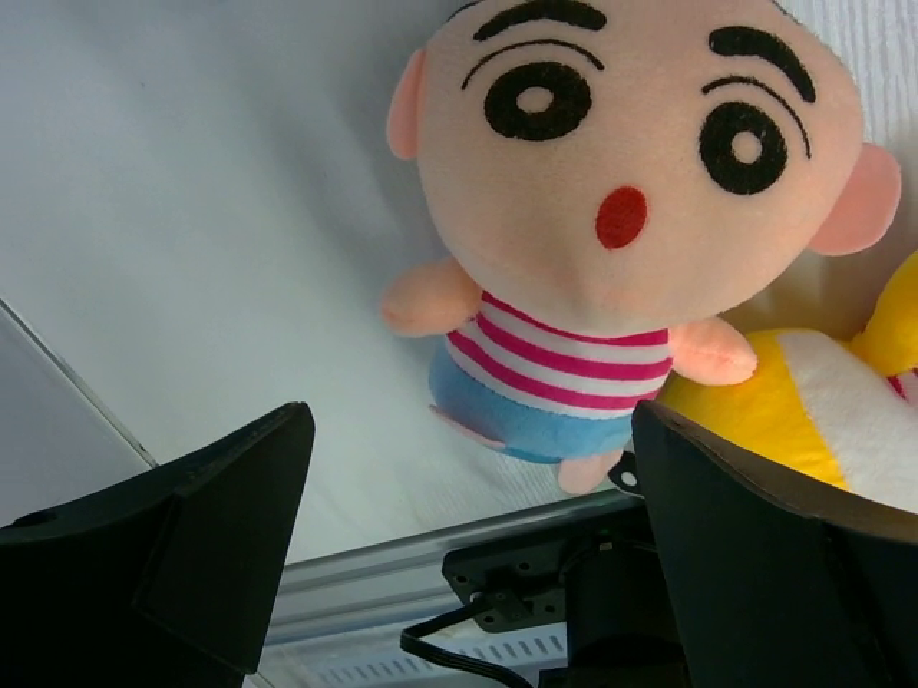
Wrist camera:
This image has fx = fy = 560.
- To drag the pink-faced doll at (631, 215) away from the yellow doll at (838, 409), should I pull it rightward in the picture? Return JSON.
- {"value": "no"}
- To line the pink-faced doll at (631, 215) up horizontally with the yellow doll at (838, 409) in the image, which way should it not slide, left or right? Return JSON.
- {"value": "left"}
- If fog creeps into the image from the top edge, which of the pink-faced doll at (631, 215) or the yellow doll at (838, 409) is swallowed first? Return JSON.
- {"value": "the pink-faced doll"}
